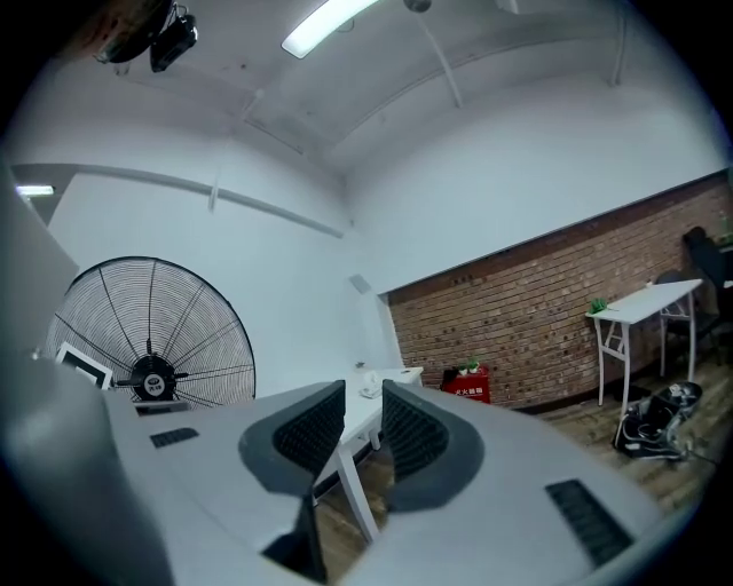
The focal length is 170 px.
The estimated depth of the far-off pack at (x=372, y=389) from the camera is 30.4 inches.
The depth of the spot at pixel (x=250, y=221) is 39.4 inches.
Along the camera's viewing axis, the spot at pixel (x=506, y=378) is 43.0 inches out.
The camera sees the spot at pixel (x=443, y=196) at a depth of 51.2 inches.
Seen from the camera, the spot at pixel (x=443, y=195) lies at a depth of 51.2 inches.
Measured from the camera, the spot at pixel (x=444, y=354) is 55.8 inches away.
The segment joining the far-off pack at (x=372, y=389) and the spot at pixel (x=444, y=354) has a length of 36.5 inches.
